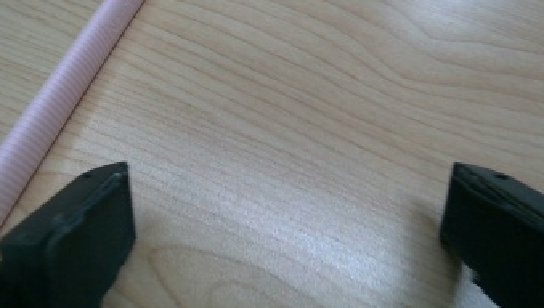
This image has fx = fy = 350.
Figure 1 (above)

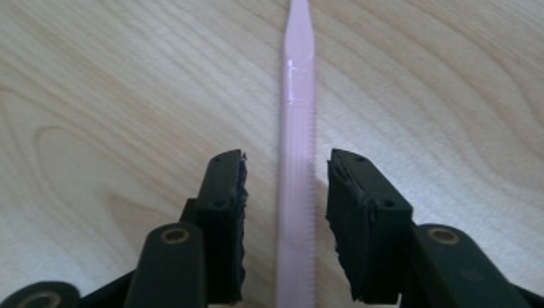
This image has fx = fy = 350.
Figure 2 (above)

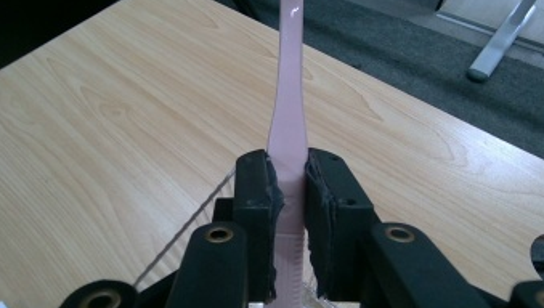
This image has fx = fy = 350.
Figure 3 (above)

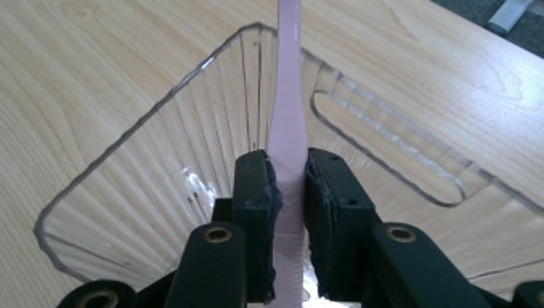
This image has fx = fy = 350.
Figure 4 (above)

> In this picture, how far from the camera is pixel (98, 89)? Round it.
~24cm
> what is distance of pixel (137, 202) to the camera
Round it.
~20cm
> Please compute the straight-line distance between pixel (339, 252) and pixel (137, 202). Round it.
~16cm
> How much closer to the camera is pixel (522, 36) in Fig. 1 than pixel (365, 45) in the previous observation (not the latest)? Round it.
115cm
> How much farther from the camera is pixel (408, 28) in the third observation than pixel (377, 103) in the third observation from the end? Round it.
121cm
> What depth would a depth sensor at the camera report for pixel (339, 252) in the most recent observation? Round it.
~8cm
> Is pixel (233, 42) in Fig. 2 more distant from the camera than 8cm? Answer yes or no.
Yes
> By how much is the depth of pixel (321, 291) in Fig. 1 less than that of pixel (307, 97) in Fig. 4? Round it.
15cm
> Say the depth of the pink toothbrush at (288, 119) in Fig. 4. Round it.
~9cm
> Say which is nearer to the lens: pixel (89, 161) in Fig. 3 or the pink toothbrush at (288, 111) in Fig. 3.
The pink toothbrush at (288, 111) in Fig. 3
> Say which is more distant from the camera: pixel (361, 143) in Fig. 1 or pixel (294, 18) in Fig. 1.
Pixel (294, 18) in Fig. 1
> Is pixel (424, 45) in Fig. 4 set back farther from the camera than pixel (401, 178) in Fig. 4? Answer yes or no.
Yes
